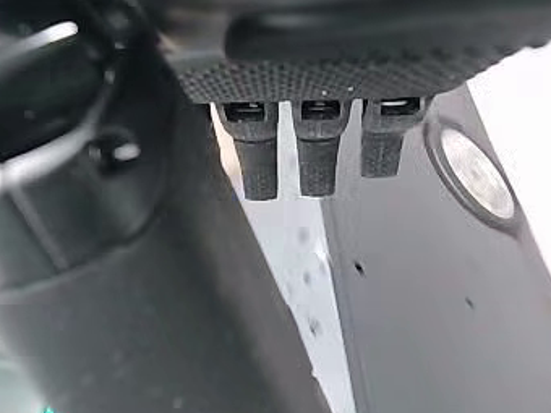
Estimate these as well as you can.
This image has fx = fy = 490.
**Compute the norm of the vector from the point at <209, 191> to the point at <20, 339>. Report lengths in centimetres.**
approximately 3.1 cm

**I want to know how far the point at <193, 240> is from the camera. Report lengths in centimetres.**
approximately 6.4 cm

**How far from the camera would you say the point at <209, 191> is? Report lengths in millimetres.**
approximately 69 mm

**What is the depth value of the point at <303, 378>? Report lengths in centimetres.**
approximately 9.0 cm

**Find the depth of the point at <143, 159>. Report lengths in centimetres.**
approximately 5.7 cm

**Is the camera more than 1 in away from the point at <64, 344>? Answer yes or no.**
yes

